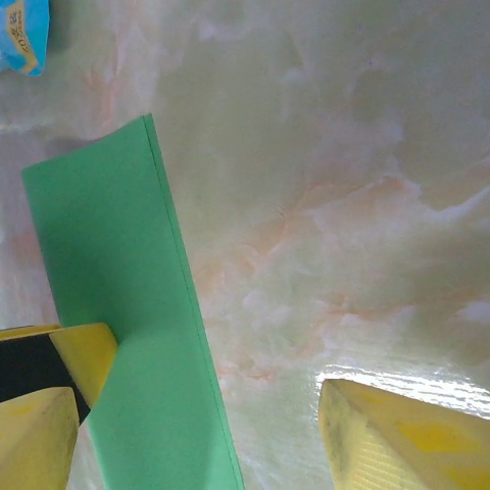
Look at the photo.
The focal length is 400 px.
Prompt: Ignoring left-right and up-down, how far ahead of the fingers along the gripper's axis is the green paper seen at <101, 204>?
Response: 0.116 metres more.

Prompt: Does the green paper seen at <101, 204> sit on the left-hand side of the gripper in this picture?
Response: Yes

